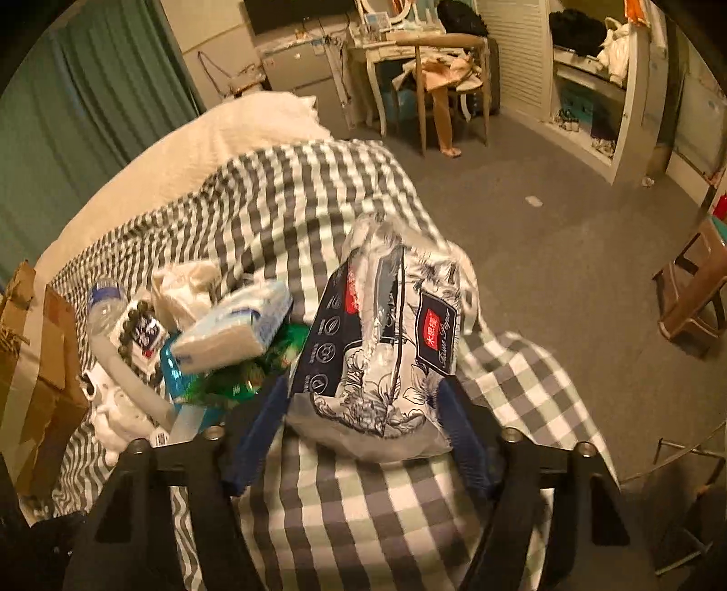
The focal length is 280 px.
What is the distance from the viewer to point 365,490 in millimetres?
92

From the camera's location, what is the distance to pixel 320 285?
0.616 feet

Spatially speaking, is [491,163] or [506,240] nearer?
[506,240]

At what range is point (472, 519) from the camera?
0.076m

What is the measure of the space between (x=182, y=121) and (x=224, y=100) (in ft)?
2.045

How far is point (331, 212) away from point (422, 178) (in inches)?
51.33

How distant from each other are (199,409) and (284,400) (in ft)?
0.318

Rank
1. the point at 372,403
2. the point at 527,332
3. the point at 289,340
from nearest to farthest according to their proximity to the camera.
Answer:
the point at 372,403 → the point at 289,340 → the point at 527,332

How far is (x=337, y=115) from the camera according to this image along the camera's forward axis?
5.210 feet

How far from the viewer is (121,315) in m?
0.191

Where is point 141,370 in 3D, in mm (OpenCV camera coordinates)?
(-202, 60, 192)

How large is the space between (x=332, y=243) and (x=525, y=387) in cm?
15.7

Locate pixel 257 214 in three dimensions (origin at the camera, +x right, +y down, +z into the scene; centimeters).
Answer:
(-9.6, -8.2, 23.3)

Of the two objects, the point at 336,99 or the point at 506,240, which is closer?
the point at 506,240

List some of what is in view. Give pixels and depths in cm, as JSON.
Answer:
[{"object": "floral-printed tissue pack", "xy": [386, 345], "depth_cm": 10.0}, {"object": "checked cloth", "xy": [345, 508], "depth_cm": 8.8}]

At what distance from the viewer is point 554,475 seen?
5.7cm

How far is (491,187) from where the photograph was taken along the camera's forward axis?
1.199 meters

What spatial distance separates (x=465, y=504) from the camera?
8.1cm
